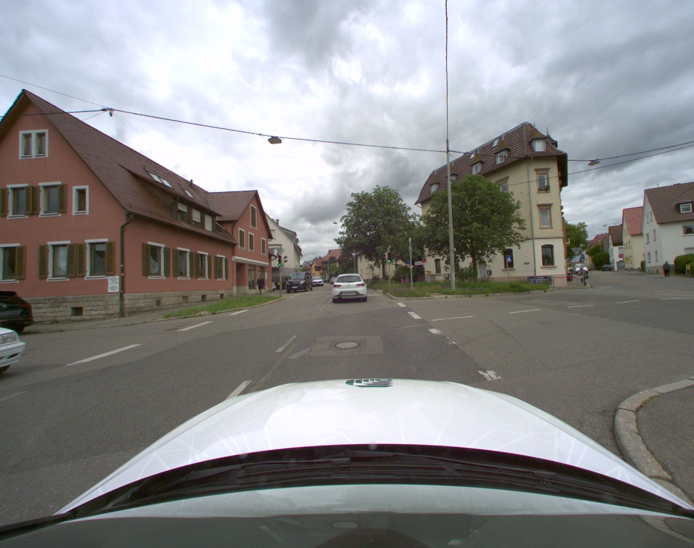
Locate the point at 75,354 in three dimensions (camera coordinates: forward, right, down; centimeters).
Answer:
(674, -595, 175)

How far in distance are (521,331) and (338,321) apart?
496 centimetres

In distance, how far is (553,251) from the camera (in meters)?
24.7

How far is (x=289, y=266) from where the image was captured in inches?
1667

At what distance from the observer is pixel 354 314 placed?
10202mm

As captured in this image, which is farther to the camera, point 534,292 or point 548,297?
point 534,292

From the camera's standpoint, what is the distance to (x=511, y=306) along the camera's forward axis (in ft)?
34.5

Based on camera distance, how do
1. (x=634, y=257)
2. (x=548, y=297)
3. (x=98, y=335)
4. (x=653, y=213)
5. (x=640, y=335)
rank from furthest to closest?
(x=634, y=257) → (x=653, y=213) → (x=548, y=297) → (x=98, y=335) → (x=640, y=335)

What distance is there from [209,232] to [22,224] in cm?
803

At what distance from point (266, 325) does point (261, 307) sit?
5.44 metres

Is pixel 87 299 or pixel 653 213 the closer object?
pixel 87 299

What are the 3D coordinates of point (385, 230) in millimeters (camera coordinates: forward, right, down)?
(26743, 3788, -4091)

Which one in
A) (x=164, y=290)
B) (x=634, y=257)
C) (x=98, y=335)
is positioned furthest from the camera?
(x=634, y=257)

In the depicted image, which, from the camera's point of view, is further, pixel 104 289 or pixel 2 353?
pixel 104 289

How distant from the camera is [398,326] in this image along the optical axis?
7.61 metres

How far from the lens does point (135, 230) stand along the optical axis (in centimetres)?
1402

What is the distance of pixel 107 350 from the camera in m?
6.84

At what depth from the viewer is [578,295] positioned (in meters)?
13.8

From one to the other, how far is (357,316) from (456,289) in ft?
28.0

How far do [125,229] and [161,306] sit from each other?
4.08 m

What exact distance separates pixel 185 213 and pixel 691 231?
6362 cm

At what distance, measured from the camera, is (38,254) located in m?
14.0

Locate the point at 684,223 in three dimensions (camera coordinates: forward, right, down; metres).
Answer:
(33.17, 42.70, -6.35)
